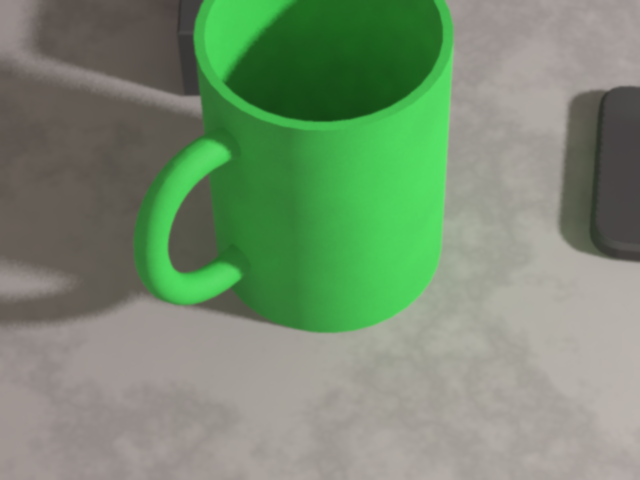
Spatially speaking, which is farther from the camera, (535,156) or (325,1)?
(535,156)

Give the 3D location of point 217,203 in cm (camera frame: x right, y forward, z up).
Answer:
(-3.2, 54.7, 1.1)

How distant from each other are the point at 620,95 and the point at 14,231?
21.2 centimetres

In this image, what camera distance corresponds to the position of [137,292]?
1.890 ft

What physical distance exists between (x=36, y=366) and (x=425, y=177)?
13.8cm

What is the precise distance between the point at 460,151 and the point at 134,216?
11.4cm

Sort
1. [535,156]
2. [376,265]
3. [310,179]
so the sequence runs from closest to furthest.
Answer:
[310,179] < [376,265] < [535,156]

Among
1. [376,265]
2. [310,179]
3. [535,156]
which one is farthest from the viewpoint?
[535,156]

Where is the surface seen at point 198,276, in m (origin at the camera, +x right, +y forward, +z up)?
(-0.037, 0.542, -0.011)

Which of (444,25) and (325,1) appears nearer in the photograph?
(444,25)

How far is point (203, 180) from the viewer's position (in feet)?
1.98

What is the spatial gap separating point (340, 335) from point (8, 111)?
15.1 cm

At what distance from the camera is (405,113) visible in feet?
1.61

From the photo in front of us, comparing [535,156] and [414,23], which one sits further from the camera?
[535,156]

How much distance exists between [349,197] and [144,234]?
0.196 ft

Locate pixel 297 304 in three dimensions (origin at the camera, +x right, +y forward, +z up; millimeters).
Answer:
(-7, 555, -20)

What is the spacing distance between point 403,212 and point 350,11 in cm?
6.8

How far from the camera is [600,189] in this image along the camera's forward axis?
0.59m

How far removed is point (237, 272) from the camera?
549 millimetres

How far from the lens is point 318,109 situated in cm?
58.7

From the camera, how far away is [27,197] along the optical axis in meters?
0.60

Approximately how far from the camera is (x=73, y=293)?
0.58 m

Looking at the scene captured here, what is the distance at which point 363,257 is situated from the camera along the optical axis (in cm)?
53.6
